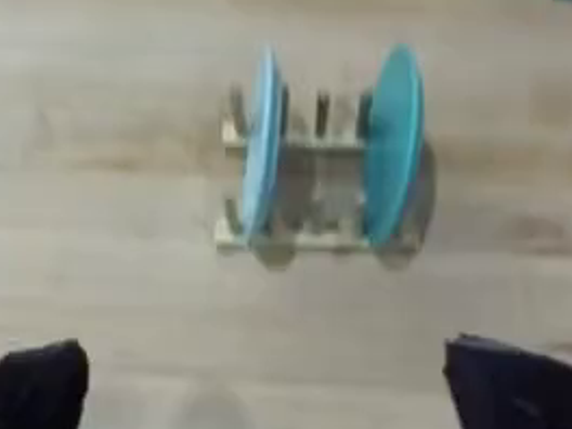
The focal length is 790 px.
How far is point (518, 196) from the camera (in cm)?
50.3
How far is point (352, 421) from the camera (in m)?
0.469
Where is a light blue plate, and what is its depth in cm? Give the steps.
Position in the image: (397, 96)
Endpoints: (386, 244), (402, 46)
Span in the image = sqrt((402 - 386)^2 + (244 - 46)^2) = 199 px
Physical span: about 10.7 cm
Depth = focal length * physical span / span in the image = 790 * 10.7 / 199 = 42.5 cm
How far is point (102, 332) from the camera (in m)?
0.492
